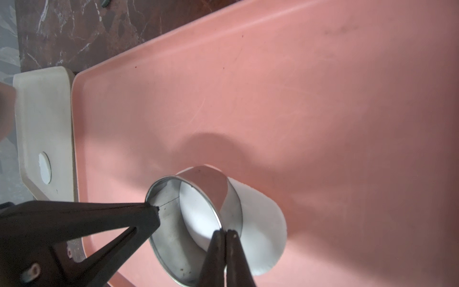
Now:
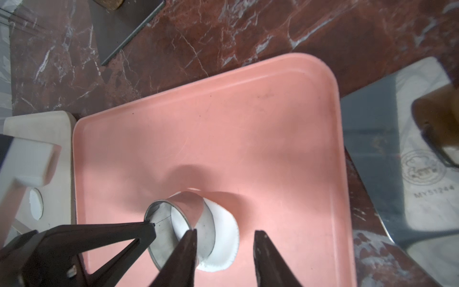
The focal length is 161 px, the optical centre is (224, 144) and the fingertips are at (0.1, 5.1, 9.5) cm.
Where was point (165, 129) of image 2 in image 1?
[176, 88]
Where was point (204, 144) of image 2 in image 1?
[229, 107]
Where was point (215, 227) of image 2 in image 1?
[244, 216]
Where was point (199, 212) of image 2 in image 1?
[222, 195]
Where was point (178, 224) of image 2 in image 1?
[190, 208]
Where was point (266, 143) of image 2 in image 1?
[332, 111]
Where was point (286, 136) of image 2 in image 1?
[372, 100]
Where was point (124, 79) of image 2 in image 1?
[128, 25]
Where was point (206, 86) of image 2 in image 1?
[236, 18]
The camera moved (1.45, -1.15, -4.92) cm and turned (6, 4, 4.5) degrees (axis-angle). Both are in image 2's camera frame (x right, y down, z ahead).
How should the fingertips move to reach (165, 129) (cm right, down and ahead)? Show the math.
In image 1: (176, 88)
Lens distortion: small, but non-square pixels can throw off triangulation
Depth ≈ 19.8 cm
Right of the camera ≈ -7.2 cm
Down from the camera ≈ -1.7 cm
From the fingertips = (right, down, depth) − fingertips = (-7.2, -1.7, 19.8) − (0.1, 5.1, 9.5) = (-7.3, -6.8, 10.3) cm
Between the fingers? no
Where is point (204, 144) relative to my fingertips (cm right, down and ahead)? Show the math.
In image 1: (229, 107)
Lens distortion: small, but non-square pixels can throw off triangulation
Depth ≈ 17.4 cm
Right of the camera = (x − centre x) × depth ÷ focal length = (204 − 224) × 17.4 ÷ 161 = -2.2 cm
Down from the camera = (y − centre y) × depth ÷ focal length = (144 − 144) × 17.4 ÷ 161 = 0.0 cm
From the fingertips = (right, down, depth) − fingertips = (-2.2, 0.0, 17.4) − (0.1, 5.1, 9.5) = (-2.3, -5.1, 7.9) cm
Between the fingers? no
